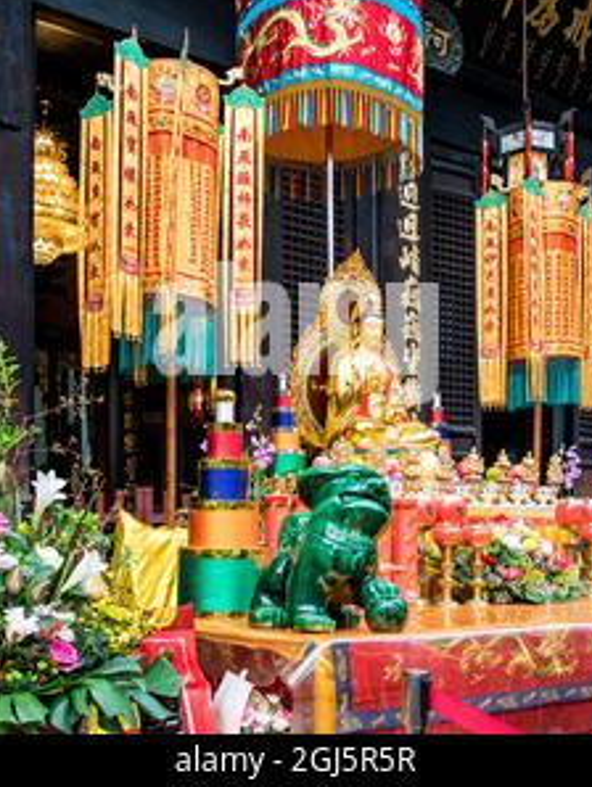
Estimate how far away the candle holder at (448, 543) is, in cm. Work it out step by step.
Edges: (448, 503), (451, 603)
True size ≈ 27.7 cm
Apparent size = sqrt((451 - 448)^2 + (603 - 503)^2) = 100 px
Focal length ≈ 1070 px
Distance = focal length * true size / apparent size = 1070 * 27.7 / 100 = 296.4 cm
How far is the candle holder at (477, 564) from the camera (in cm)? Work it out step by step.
Edges: (479, 523), (479, 605)
True size ≈ 23.1 cm
Apparent size = 605 - 523 = 82 px
Distance = focal length * true size / apparent size = 1070 * 23.1 / 82 = 301.4 cm
